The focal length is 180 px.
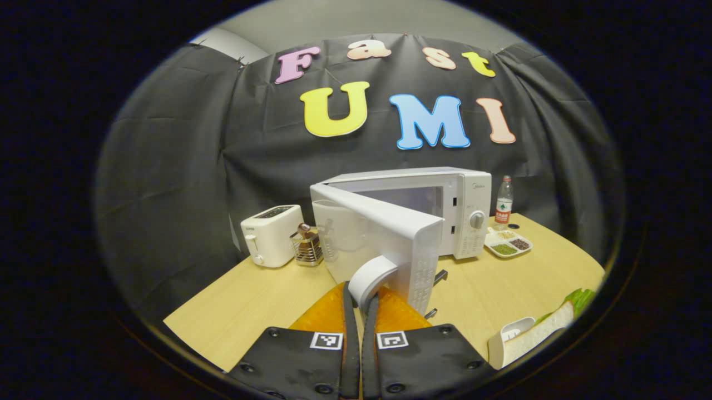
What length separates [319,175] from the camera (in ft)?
2.544

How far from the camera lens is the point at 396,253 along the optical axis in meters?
0.126

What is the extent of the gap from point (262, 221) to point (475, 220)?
57.9cm

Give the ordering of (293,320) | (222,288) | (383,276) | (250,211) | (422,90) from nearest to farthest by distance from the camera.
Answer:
(383,276) → (293,320) → (222,288) → (422,90) → (250,211)

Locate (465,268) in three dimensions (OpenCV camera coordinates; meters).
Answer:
(0.290, 0.199, 0.377)

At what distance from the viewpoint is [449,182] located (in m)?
0.384

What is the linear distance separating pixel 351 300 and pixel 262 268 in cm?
51.3

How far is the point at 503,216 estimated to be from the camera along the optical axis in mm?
502

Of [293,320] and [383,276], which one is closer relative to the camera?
[383,276]

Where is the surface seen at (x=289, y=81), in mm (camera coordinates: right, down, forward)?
(-374, -770, 716)

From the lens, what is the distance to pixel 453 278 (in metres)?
0.354

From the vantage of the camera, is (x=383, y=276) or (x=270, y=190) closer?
(x=383, y=276)

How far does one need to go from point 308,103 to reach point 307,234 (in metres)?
0.698

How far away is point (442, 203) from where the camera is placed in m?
0.408

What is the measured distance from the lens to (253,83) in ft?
2.372

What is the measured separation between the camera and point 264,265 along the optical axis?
487 millimetres

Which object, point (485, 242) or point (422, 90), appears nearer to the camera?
point (485, 242)

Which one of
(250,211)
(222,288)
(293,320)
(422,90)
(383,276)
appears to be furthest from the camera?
(250,211)

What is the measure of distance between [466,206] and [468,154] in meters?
0.495

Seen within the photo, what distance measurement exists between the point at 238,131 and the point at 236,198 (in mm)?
428

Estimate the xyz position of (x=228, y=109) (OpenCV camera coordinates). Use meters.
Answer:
(-0.798, -0.665, 0.741)

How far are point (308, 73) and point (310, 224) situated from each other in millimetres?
943

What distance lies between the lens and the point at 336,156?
75.4cm
